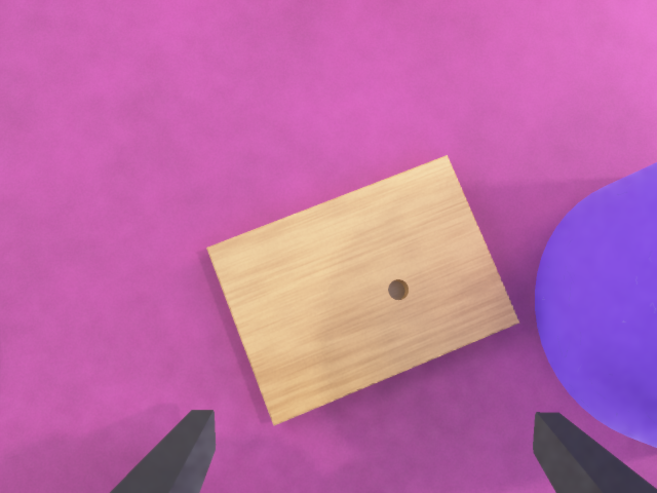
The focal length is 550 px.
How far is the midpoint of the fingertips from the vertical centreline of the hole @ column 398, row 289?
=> 4cm.
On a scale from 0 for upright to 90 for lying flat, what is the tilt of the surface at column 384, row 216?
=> 90 degrees.
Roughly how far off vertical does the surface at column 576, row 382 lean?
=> 1 degree.
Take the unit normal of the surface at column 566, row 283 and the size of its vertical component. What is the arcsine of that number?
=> 1 degree.
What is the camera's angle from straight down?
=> 8 degrees.
